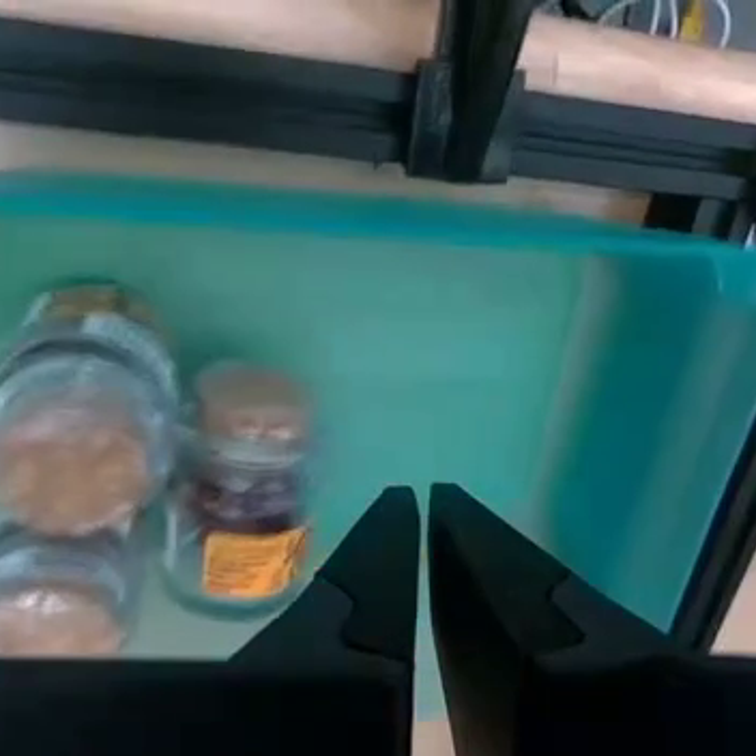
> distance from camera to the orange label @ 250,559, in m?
0.165 m
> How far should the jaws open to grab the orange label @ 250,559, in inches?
0.9 in
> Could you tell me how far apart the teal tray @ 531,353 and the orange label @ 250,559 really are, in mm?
107 mm
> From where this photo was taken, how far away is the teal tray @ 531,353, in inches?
8.4 in
